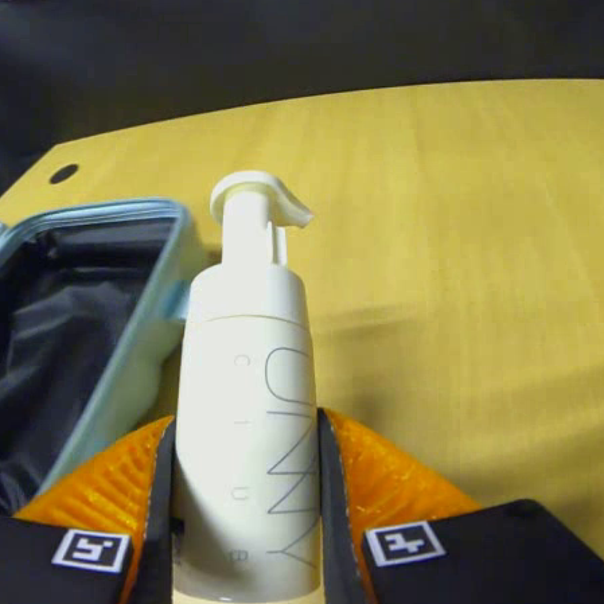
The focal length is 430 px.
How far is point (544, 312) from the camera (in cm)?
24.2
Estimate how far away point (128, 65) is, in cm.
67.6
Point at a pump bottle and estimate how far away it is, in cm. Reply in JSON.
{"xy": [246, 413], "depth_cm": 11.1}
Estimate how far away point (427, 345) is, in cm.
26.0
